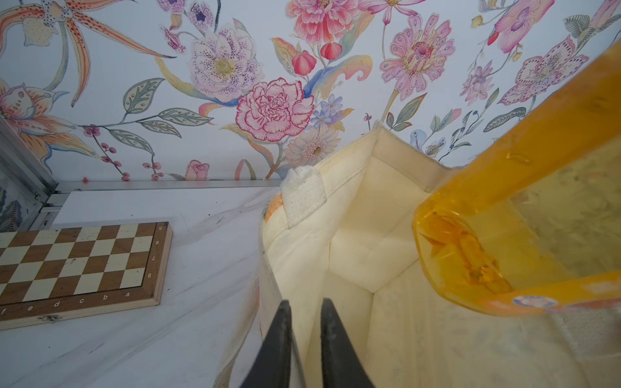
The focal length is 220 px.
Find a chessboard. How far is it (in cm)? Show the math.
Position in the image: (74, 272)
Edge pixels: (82, 227), (88, 315)
Size in pixels = sqrt((88 - 82)**2 + (315 - 227)**2) = 88 px
Physical size ~ 12.8 cm
Distance from the camera = focal length * physical size / size in pixels = 220 * 12.8 / 88 = 32.0 cm
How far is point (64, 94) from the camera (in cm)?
33.8
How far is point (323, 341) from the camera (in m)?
0.076
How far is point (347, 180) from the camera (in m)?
0.191
